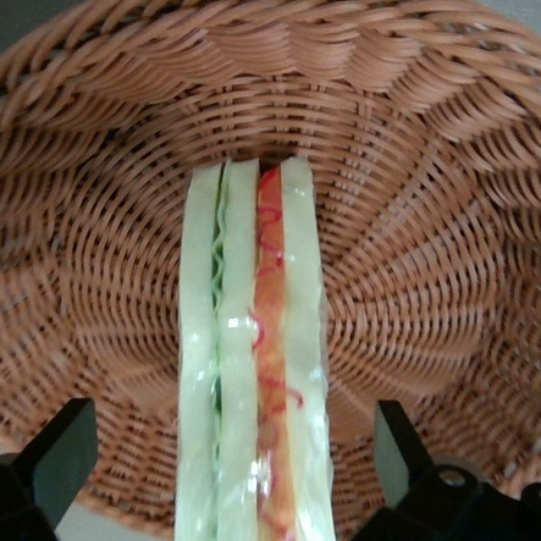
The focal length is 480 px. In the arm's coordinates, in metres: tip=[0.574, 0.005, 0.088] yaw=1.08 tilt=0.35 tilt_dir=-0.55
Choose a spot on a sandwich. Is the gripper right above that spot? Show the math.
Sandwich: at (254, 370)
Where the gripper would land: (239, 406)
Error right in the picture ≈ 0.005 m
Error up in the picture ≈ 0.014 m
Picture right, in the arm's axes = (cos(yaw), sin(yaw)) = (cos(1.08), sin(1.08)) = (0.471, 0.882)
Picture up, in the arm's axes = (-sin(yaw), cos(yaw)) = (-0.882, 0.471)
Move = error right · picture right + error up · picture up = 0.005 · (0.471, 0.882) + 0.014 · (-0.882, 0.471) = (-0.010, 0.011) m
New position = tip + move = (0.574, 0.005) + (-0.010, 0.011) = (0.564, 0.016) m
Distance to move = √((-0.010)² + 0.011²) = 0.015 m
Lined up (within 0.02 m)? 0.015 < 0.02, so yes
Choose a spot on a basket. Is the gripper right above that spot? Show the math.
Basket: at (467, 199)
Where the gripper would land: (239, 406)
Error right in the picture ≈ 0.093 m
Error up in the picture ≈ 0.047 m
Picture right, in the arm's axes = (cos(yaw), sin(yaw)) = (cos(1.08), sin(1.08)) = (0.471, 0.882)
Picture up, in the arm's axes = (-sin(yaw), cos(yaw)) = (-0.882, 0.471)
Move = error right · picture right + error up · picture up = 0.093 · (0.471, 0.882) + 0.047 · (-0.882, 0.471) = (0.002, 0.104) m
New position = tip + move = (0.574, 0.005) + (0.002, 0.104) = (0.576, 0.109) m
Distance to move = √(0.002² + 0.104²) = 0.104 m
Lined up (within 0.02 m)? 0.104 ≥ 0.02, so no
